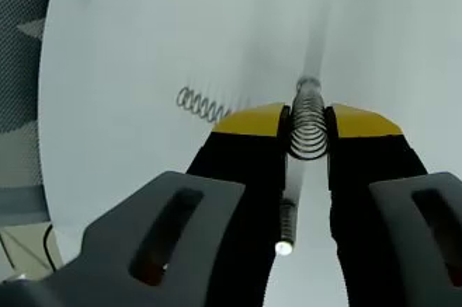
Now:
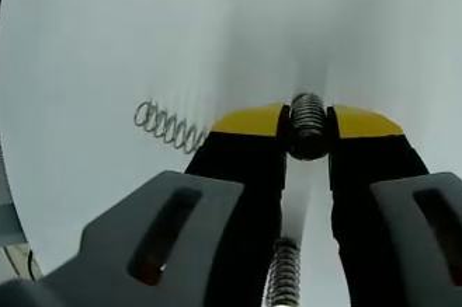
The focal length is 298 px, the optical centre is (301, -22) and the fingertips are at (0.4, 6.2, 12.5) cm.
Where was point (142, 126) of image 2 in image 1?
[182, 106]
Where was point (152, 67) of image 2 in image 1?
[183, 64]
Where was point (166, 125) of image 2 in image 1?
[200, 105]
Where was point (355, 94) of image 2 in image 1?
[354, 95]
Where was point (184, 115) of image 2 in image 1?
[214, 98]
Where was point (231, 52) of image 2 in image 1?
[249, 53]
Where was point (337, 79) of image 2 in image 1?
[336, 80]
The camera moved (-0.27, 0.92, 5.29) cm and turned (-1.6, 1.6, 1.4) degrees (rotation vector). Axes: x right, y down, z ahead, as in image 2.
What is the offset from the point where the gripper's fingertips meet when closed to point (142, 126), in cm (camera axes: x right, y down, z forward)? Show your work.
In image 1: (182, 106)
Lens distortion: too large to triangulate
Depth by eye ≈ 13.7 cm
Right of the camera ≈ -9.1 cm
Down from the camera ≈ 8.5 cm
From the fingertips = (right, down, depth) - fingertips = (-9.1, 8.5, 13.7) - (0.4, 6.2, 12.5) = (-9.5, 2.3, 1.2) cm
Between the fingers? no
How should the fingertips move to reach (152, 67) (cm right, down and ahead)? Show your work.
In image 1: (183, 64)
Lens distortion: too large to triangulate
Depth by eye ≈ 14.6 cm
Right of the camera ≈ -8.3 cm
Down from the camera ≈ 5.0 cm
From the fingertips = (right, down, depth) - fingertips = (-8.3, 5.0, 14.6) - (0.4, 6.2, 12.5) = (-8.7, -1.2, 2.1) cm
Between the fingers? no
